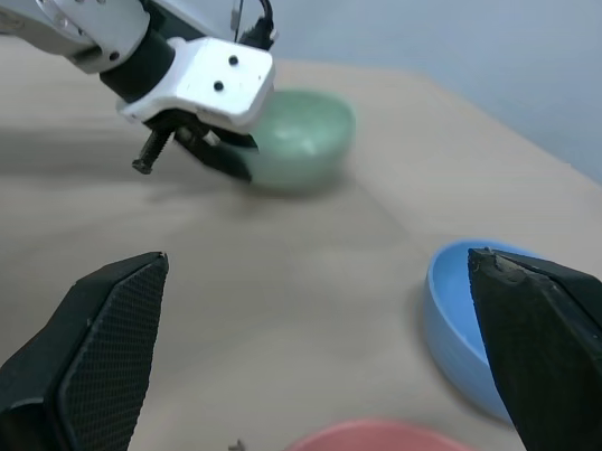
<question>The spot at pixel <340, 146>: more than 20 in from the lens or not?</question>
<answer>No</answer>
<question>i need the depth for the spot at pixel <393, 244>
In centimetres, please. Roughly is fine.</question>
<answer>About 37 cm.</answer>
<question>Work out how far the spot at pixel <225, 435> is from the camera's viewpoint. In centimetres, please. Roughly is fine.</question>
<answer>The camera is 21 cm from the spot at pixel <225, 435>.</answer>
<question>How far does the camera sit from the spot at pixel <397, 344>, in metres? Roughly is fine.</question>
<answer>0.29 m from the camera.</answer>
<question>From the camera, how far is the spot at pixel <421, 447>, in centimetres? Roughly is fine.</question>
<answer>It's roughly 19 cm from the lens.</answer>
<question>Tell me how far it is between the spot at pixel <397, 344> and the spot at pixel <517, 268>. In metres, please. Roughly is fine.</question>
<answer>approx 0.21 m</answer>
